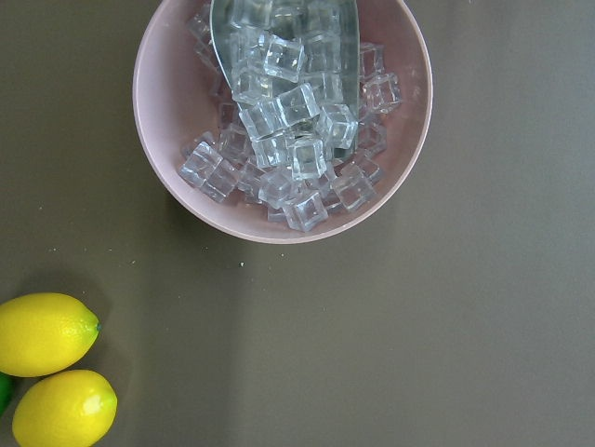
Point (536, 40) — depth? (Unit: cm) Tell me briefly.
About 37.0 centimetres from the camera.

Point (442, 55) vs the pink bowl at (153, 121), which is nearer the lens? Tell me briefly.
Should be the pink bowl at (153, 121).

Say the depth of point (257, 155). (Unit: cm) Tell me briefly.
About 30.3 centimetres from the camera.

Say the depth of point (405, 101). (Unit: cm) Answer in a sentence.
It's about 31.6 centimetres away.

